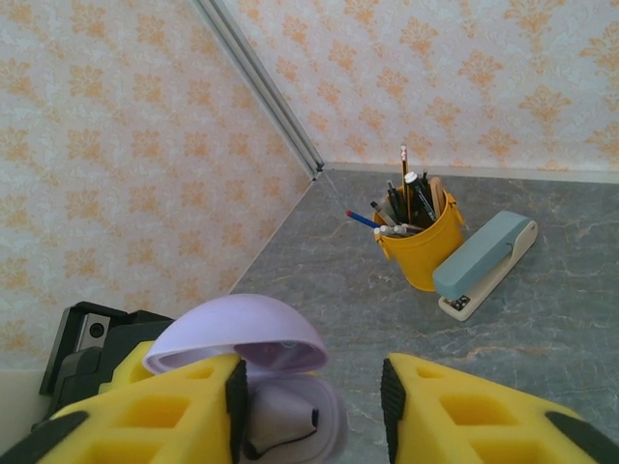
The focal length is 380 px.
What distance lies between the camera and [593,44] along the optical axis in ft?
1.34

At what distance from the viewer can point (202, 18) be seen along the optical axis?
0.69 meters

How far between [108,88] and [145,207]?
20.2 cm

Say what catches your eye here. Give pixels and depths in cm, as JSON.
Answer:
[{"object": "yellow pen cup", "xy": [417, 241], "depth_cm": 43.3}, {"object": "open case", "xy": [290, 417], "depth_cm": 8.5}, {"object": "pale blue stapler", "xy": [485, 258], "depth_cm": 43.3}]

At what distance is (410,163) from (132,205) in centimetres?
51.3

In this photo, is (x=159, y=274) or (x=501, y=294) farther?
(x=159, y=274)

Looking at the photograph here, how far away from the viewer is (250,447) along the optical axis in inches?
3.41

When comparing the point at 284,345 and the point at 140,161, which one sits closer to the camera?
the point at 284,345

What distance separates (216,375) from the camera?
0.254 ft

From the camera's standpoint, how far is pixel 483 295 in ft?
1.49

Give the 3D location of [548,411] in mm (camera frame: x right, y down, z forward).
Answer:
(40, 31, 63)

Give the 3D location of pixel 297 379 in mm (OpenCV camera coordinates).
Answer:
(-4, 37, 93)

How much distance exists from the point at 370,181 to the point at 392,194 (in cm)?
25.7

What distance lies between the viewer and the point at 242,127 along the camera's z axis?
0.78 m

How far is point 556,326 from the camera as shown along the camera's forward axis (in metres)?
0.40

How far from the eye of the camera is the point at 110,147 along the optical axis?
0.62m

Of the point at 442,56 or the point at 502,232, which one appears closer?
the point at 502,232

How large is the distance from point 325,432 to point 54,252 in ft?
2.11
